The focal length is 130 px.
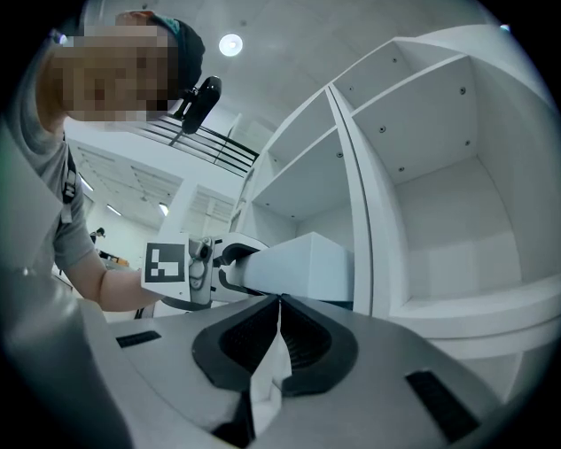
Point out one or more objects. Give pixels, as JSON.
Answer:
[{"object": "box", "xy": [304, 263]}]

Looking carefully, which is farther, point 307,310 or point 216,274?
point 216,274

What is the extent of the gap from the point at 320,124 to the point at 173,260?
630mm

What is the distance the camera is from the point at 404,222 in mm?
251

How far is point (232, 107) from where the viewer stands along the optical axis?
268.0cm

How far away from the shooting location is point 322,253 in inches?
4.65

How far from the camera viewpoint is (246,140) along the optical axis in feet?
9.631

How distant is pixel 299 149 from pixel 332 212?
0.356 metres

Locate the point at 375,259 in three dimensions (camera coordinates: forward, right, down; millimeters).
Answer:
(103, 84, 31)

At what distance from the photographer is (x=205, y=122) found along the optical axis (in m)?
2.328

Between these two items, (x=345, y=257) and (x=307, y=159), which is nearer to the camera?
(x=345, y=257)

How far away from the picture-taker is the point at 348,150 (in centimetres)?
17.2

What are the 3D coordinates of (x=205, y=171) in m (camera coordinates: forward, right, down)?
(1.794, -1.138, -0.806)

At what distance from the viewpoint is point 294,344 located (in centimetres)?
8.0

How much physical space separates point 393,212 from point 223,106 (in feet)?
13.821

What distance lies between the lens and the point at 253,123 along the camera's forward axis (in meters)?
2.962

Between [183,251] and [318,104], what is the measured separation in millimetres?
601

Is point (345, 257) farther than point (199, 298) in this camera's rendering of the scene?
No
